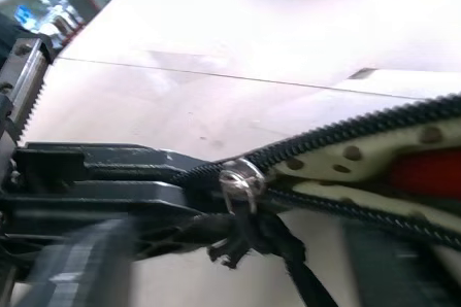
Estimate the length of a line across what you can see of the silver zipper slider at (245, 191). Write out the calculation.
Real span ≈ 1.3 cm
Endpoints: (236, 158), (251, 211)
Span in pixels = √((251 - 236)² + (211 - 158)²) = 55 px
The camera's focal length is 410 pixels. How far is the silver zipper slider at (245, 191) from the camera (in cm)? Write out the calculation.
Distance from the camera = focal length · real span / span in pixels = 410 · 1.3 / 55 = 9.7 cm
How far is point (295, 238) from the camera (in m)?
0.103
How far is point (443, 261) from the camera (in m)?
0.071
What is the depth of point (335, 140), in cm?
7.9
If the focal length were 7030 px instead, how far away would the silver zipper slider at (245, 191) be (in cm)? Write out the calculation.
Distance from the camera = focal length · real span / span in pixels = 7030 · 1.3 / 55 = 166.2 cm
